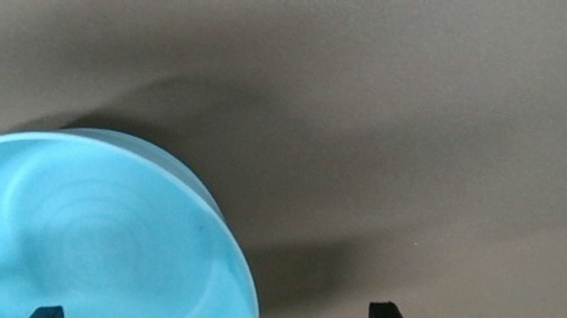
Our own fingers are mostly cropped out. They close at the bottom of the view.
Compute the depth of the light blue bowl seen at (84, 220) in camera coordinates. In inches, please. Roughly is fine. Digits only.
8
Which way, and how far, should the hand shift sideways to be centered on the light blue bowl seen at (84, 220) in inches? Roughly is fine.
2 left
